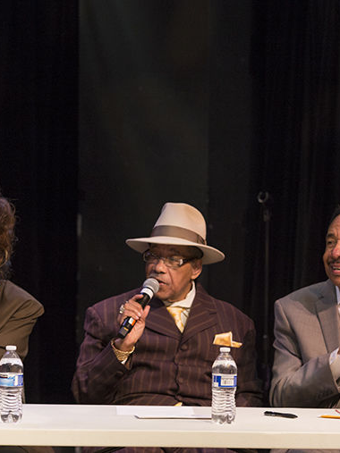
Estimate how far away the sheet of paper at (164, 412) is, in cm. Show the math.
Edge pixels: (116, 412), (211, 412)
Physical span across the view: about 35.6 cm
Span in the image = 211 - 116 = 95 px
Focal length: about 1670 px
Depth = focal length * physical span / span in the image = 1670 * 35.6 / 95 = 625.8 cm
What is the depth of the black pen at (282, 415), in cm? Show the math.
Edge pixels: (263, 413), (298, 416)
Physical span across the view: about 12.9 cm
Span in the image = sqrt((298 - 263)^2 + (416 - 413)^2) = 35 px
Depth = focal length * physical span / span in the image = 1670 * 12.9 / 35 = 615.5 cm
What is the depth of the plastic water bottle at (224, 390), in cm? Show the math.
Edge pixels: (225, 346), (224, 424)
Physical span across the view: about 27.9 cm
Span in the image = sqrt((225 - 224)^2 + (424 - 346)^2) = 78 px
Depth = focal length * physical span / span in the image = 1670 * 27.9 / 78 = 597.3 cm
